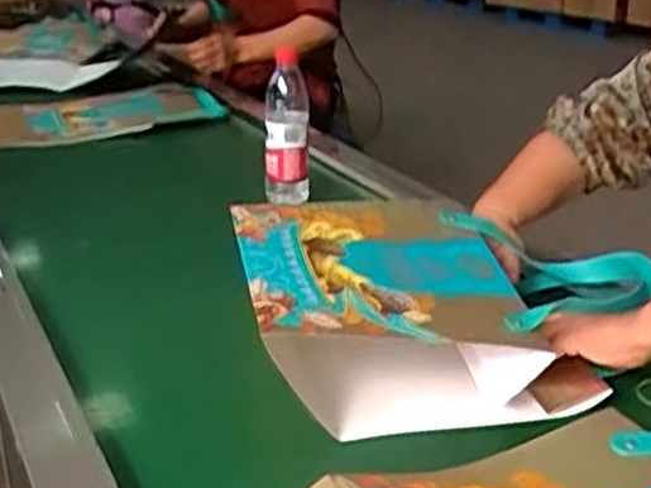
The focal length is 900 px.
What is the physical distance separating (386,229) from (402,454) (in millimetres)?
328

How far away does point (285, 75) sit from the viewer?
1458 mm

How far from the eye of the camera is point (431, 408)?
810 millimetres

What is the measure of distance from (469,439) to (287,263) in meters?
0.24

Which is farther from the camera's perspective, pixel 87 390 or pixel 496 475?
pixel 87 390

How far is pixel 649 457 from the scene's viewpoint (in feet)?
2.22

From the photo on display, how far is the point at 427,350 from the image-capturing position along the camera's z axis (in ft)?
2.58

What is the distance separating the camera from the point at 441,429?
81.8 centimetres

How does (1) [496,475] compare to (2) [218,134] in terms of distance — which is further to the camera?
(2) [218,134]

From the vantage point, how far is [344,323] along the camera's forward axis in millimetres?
789

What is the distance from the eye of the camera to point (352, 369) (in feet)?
2.54

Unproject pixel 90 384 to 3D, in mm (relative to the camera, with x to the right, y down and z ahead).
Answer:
(-447, 268, 1698)

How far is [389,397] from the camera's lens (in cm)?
79.7

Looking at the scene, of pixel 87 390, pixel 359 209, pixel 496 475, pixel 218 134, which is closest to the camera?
pixel 496 475

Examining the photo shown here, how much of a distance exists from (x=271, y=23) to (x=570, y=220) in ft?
5.54

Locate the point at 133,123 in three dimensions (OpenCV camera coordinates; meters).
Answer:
(-0.431, -0.271, 2.023)

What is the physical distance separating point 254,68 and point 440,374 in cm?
203.4

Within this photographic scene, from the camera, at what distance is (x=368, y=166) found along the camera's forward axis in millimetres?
2375

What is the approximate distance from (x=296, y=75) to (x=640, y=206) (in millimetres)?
565

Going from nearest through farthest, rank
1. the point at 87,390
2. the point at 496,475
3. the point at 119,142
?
the point at 496,475 < the point at 87,390 < the point at 119,142

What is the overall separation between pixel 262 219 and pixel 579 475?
0.46 m

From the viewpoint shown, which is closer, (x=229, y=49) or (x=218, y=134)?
(x=218, y=134)

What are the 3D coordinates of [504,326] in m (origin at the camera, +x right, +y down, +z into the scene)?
(0.162, 0.075, 0.822)
